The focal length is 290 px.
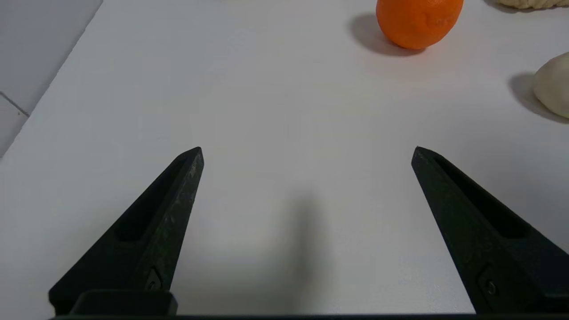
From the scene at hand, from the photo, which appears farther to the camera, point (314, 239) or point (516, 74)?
point (516, 74)

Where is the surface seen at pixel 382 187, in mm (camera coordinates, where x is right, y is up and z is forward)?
(78, -23, 222)

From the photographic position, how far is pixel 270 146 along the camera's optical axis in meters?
0.247

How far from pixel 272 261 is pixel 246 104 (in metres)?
0.148

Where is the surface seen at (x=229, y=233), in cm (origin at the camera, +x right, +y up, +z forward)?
(-3.8, -5.5, 20.9)

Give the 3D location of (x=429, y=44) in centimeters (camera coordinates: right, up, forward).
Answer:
(14.8, 11.4, 28.5)

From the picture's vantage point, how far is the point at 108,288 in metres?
0.061

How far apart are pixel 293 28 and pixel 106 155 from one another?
0.788 ft

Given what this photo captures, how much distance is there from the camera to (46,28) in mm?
302

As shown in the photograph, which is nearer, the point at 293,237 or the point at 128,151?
the point at 293,237

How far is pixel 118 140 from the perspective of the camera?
260mm

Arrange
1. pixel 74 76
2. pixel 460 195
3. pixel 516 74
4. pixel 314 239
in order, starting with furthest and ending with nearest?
pixel 74 76 > pixel 516 74 > pixel 314 239 > pixel 460 195

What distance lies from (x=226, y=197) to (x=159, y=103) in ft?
0.419

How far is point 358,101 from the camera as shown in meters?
0.270

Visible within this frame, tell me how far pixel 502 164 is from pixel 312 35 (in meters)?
0.225

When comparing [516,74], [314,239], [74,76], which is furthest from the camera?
[74,76]

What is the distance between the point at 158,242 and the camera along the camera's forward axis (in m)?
0.077

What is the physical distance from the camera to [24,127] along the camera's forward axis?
273mm

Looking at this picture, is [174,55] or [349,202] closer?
[349,202]

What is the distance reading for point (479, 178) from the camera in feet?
0.728

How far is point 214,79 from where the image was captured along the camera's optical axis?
296 mm

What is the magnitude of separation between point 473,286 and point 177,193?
0.094 m

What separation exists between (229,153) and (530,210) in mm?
233
